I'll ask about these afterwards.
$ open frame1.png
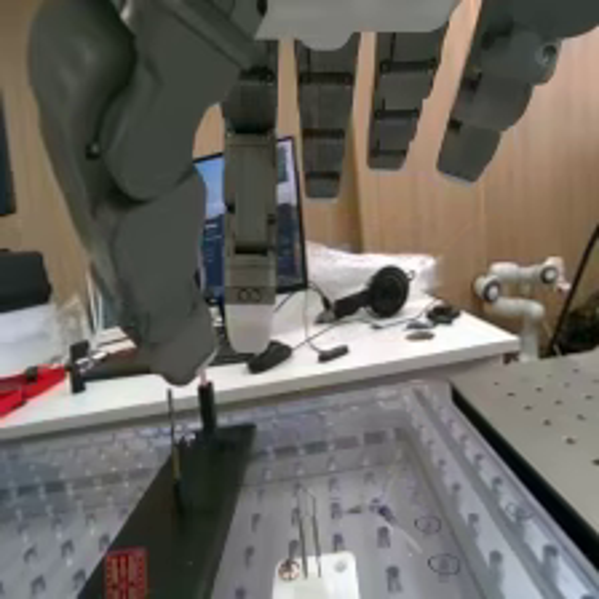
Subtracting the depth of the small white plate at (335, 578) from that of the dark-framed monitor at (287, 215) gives 0.8 m.
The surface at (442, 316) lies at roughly 0.8 m from the camera.
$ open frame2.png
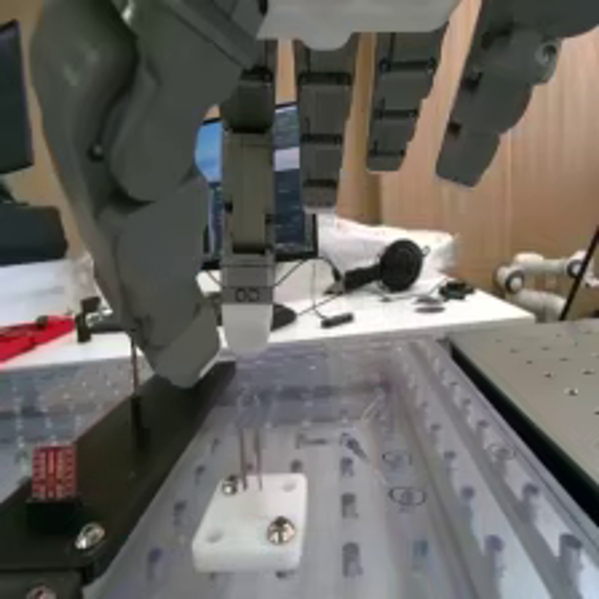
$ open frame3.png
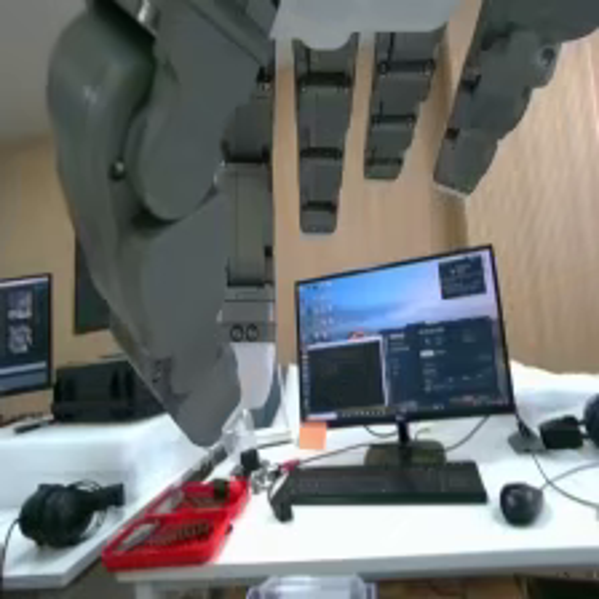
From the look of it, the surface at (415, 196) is 2.6 m from the camera.
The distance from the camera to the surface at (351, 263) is 2.7 m.
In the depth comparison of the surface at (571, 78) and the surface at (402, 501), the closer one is the surface at (402, 501).
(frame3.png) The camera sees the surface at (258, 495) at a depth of 0.9 m.
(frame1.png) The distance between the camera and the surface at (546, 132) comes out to 2.5 m.
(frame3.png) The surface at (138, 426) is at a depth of 1.0 m.
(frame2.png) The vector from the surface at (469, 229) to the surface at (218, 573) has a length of 2.6 m.
